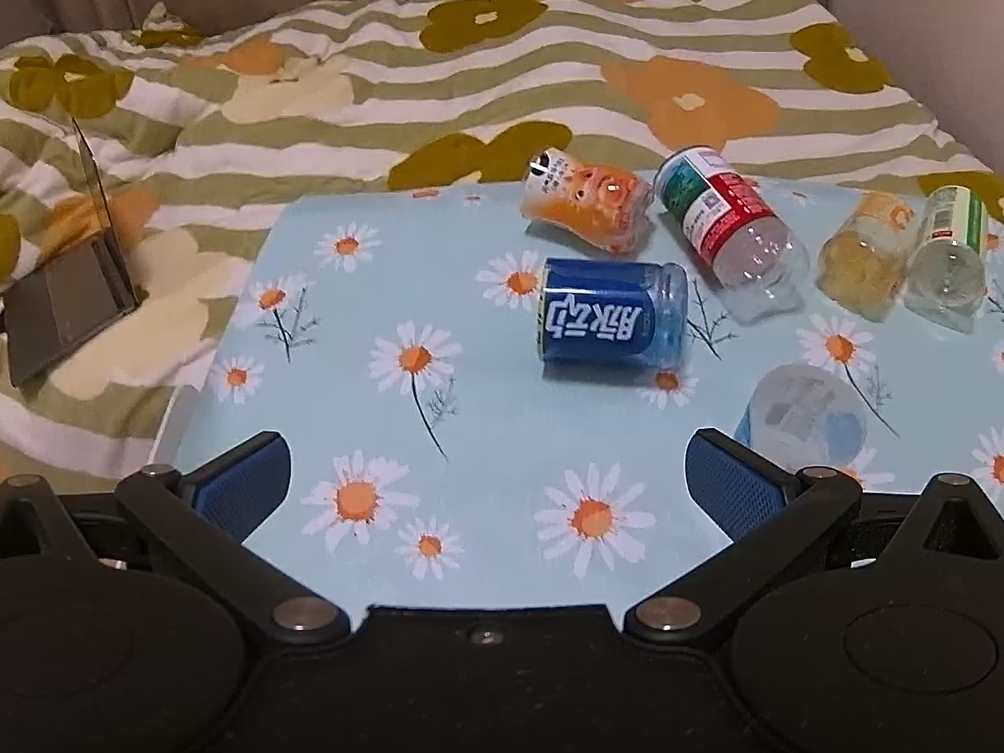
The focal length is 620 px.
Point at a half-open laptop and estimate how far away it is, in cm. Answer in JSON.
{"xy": [76, 286], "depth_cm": 74.7}
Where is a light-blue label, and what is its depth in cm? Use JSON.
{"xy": [802, 416], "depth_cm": 26.8}
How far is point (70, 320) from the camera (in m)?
0.69
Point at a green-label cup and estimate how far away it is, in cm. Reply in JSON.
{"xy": [950, 249], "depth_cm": 35.0}
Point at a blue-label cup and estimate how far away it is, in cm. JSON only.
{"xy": [612, 321], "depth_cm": 33.9}
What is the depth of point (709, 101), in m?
0.90
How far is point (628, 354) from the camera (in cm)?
34.4
